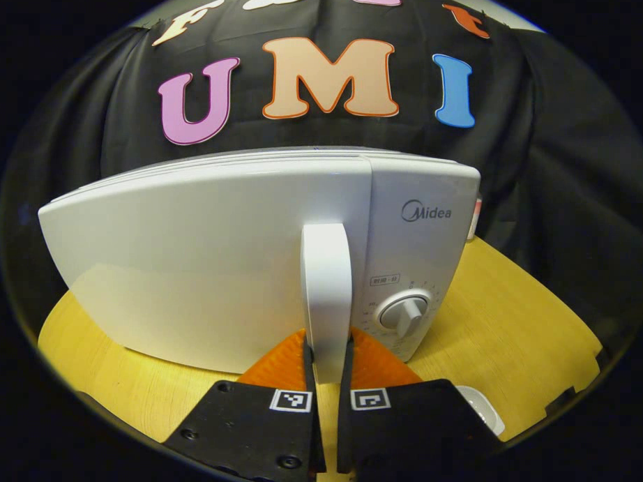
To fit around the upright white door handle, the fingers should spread 2.0 cm.
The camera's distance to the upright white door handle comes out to 9.0 cm.
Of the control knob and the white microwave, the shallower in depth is the white microwave.
